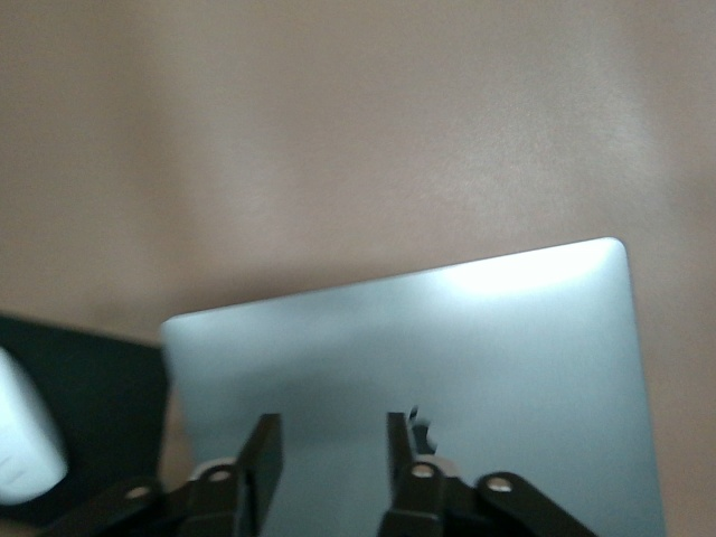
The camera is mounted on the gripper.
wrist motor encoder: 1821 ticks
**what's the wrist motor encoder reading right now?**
1821 ticks

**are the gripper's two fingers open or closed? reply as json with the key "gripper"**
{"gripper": "open"}

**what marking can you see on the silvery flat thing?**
it has a dark apple logo on it, partly hidden by a gripper finger.

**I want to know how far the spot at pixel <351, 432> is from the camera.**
28.9cm

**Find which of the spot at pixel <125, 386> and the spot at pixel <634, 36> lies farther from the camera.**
The spot at pixel <125, 386>

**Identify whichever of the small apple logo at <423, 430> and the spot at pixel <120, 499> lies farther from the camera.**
The small apple logo at <423, 430>

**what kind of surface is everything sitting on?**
a plain tan, slightly shiny surface

